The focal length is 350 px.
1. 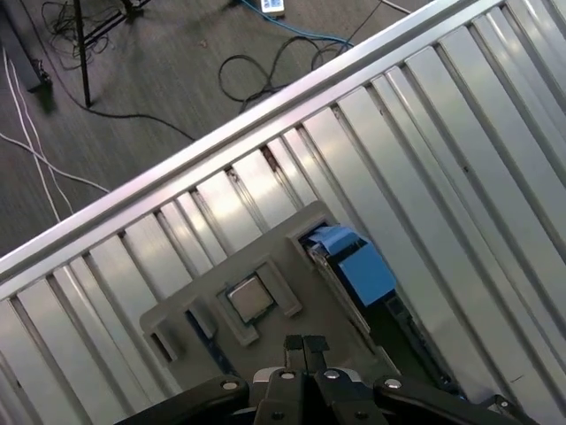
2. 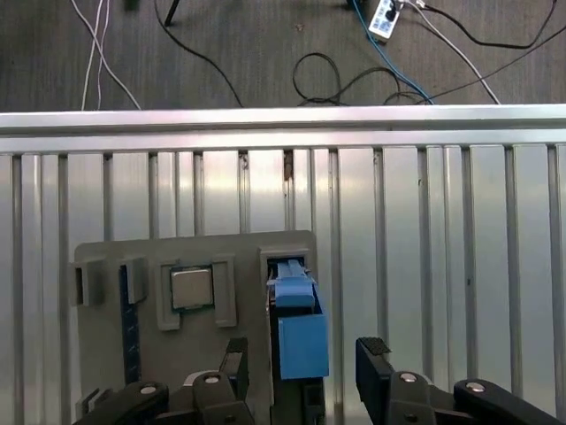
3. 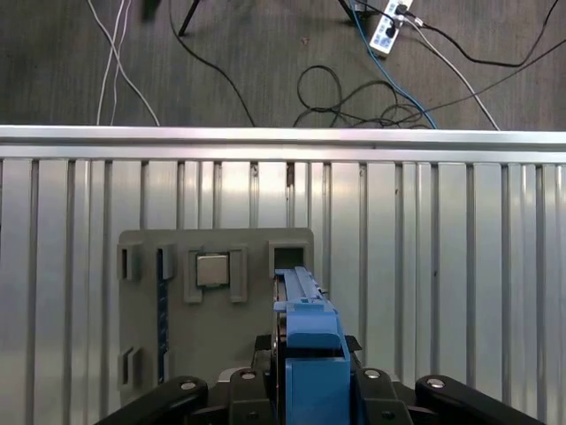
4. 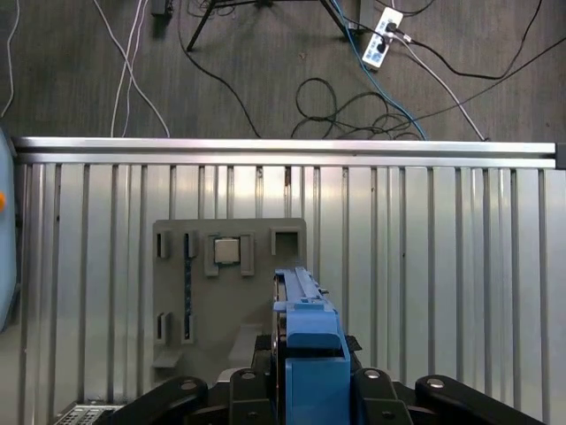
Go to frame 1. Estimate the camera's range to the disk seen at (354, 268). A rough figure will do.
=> Around 18 centimeters.
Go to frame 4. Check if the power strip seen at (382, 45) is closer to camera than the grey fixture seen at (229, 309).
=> no
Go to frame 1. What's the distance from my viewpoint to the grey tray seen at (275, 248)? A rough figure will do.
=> I'd estimate 33 centimeters.
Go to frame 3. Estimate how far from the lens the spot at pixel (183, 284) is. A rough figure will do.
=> Maybe 37 centimeters.
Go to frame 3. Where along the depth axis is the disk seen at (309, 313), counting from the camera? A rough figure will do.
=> Roughly 13 centimeters.
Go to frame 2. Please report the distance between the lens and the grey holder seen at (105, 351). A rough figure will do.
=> Maybe 30 centimeters.
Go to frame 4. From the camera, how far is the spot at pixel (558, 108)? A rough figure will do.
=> It's roughly 137 centimeters from the lens.
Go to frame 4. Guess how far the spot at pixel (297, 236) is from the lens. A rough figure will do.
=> The depth is 44 centimeters.
